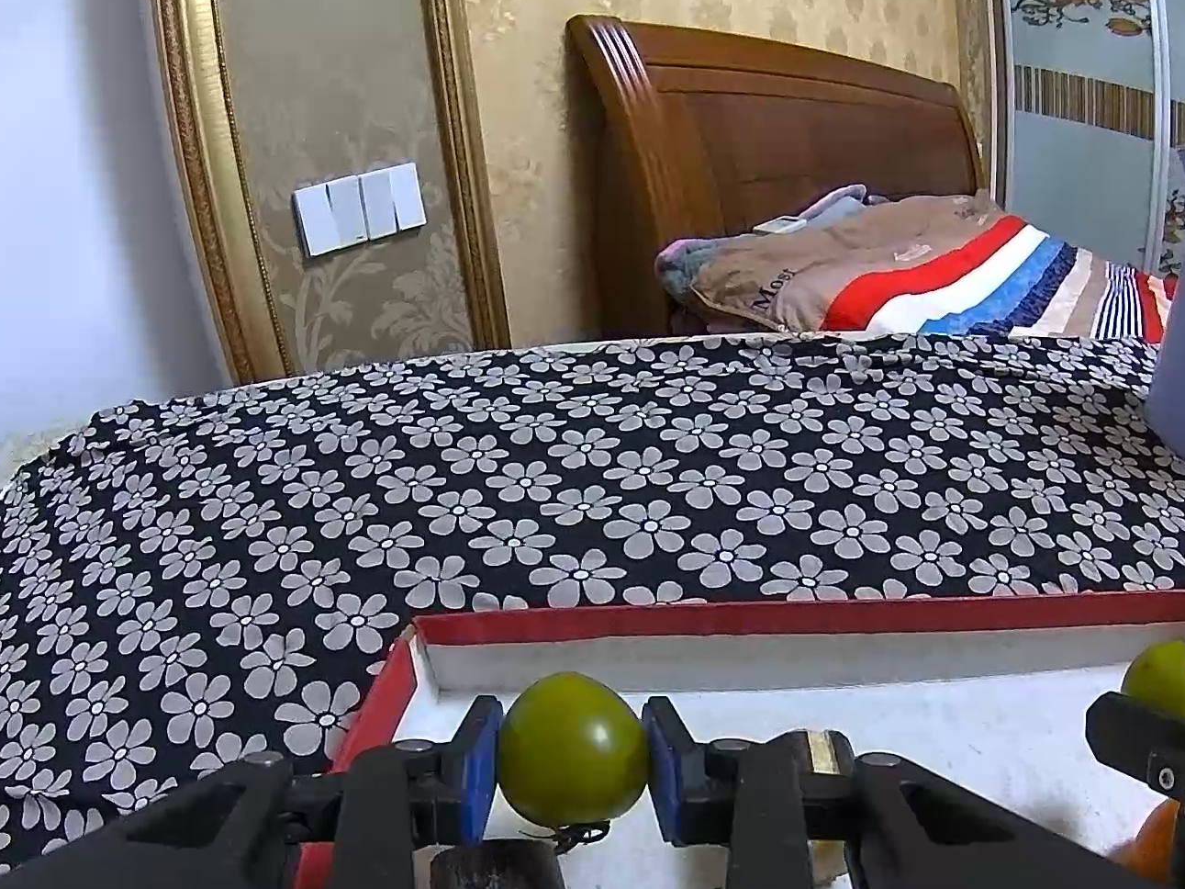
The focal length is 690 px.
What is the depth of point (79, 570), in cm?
33.4
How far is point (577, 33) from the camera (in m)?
0.89
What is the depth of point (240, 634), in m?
0.28
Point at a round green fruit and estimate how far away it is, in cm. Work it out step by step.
Location: (570, 742)
Opposite edges: (572, 672), (572, 824)
Apparent span = 824 - 672 = 152 px
True span ≈ 3.2 cm
Depth = focal length × true span / apparent span = 690 × 3.2 / 152 = 14.5 cm
